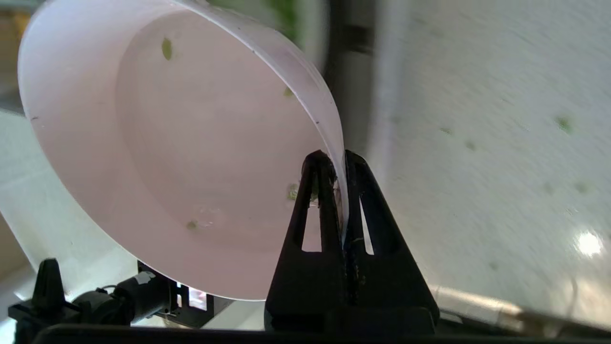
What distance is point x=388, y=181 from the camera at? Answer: 35.5 cm
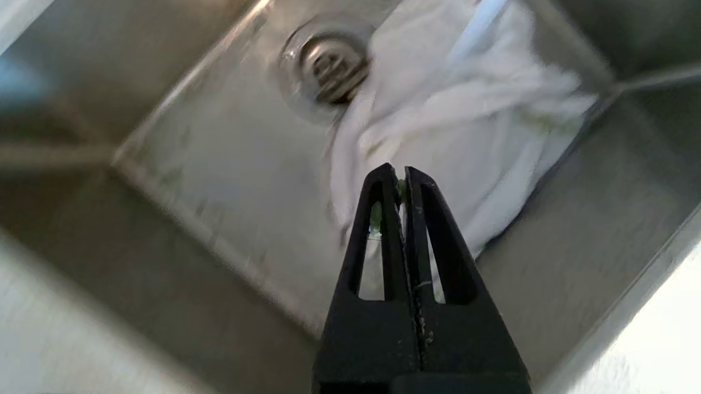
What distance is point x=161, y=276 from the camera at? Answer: 33.8 cm
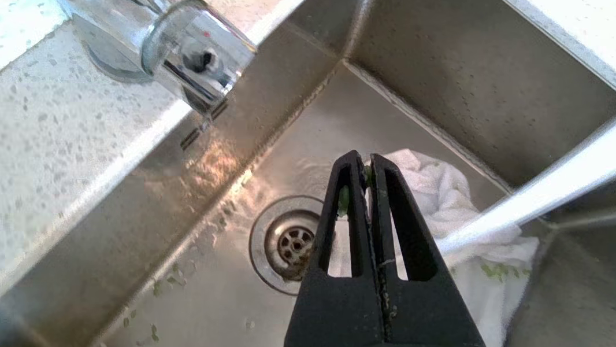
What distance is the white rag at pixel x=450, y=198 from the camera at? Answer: 48.3 cm
